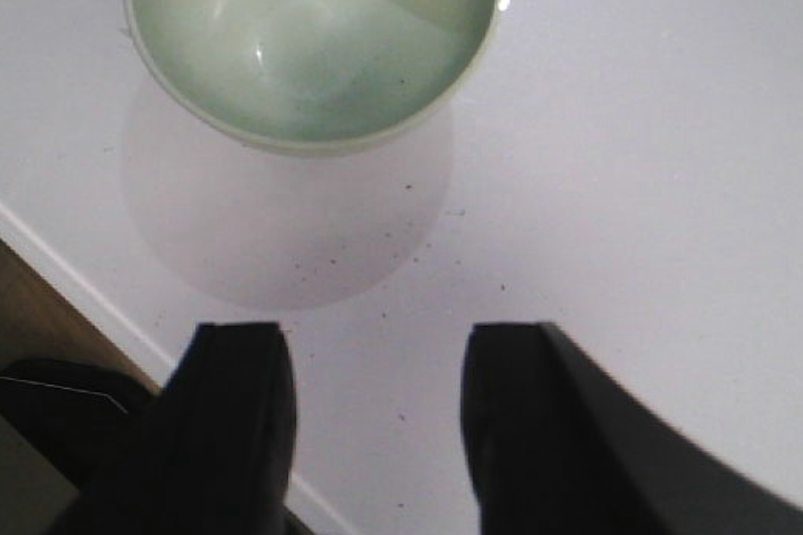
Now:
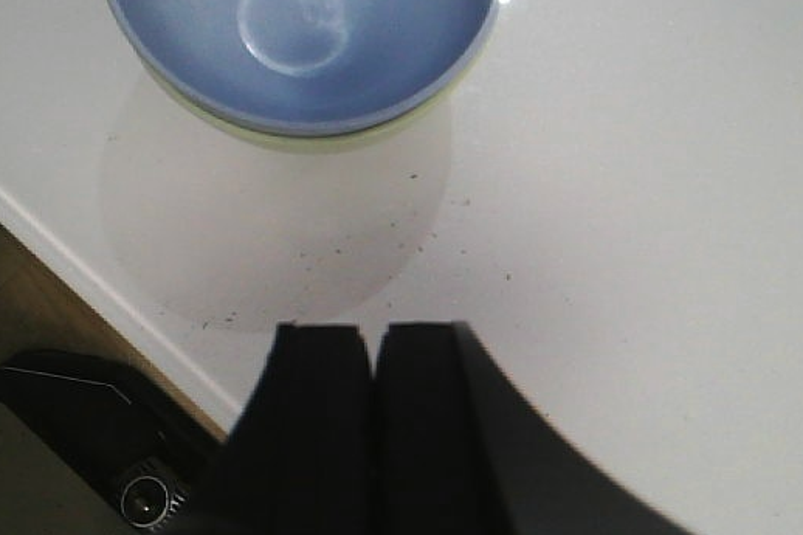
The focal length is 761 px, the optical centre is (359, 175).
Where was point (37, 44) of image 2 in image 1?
[35, 56]
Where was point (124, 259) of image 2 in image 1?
[121, 270]
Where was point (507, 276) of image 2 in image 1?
[502, 286]
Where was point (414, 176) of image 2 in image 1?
[409, 186]
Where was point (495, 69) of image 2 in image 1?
[489, 80]
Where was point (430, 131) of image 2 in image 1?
[425, 141]
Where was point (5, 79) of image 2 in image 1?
[3, 91]
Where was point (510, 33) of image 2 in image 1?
[505, 44]
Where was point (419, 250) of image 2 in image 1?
[414, 260]
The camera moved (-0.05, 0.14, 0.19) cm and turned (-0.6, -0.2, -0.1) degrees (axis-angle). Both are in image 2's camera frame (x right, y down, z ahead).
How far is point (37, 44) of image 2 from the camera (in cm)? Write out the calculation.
Match in image 1: (35, 56)
Lens distortion: small
Without the rotation = (35, 56) rotated by (0.6, 0.2, 0.1) degrees = (38, 47)
Shift in y = 47 - 44 = 3 px, too small to triangulate
Estimated depth ~ 32.3 cm
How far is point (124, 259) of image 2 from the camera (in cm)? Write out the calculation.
Match in image 1: (121, 270)
Lens distortion: small
Without the rotation = (121, 270) rotated by (0.6, 0.2, 0.1) degrees = (124, 261)
Shift in y = 261 - 259 = 2 px, too small to triangulate
Estimated depth ~ 29.5 cm
